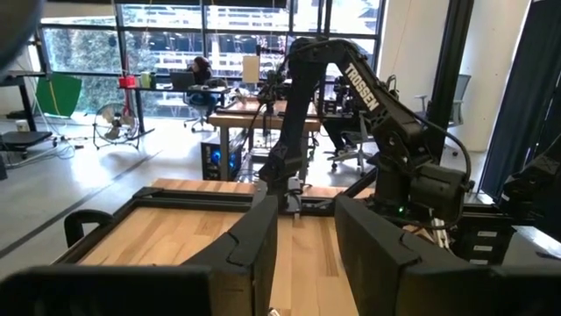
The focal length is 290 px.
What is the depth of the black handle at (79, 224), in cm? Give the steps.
Physical span ≈ 8.9 cm
Edges: (65, 233), (102, 211)
Apparent span = √((102 − 65)² + (233 − 211)²) = 43 px
Distance = focal length × physical span / apparent span = 290 × 8.9 / 43 = 60.0 cm
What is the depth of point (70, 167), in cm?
316.6
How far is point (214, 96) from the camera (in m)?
3.767
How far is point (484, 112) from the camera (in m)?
3.453
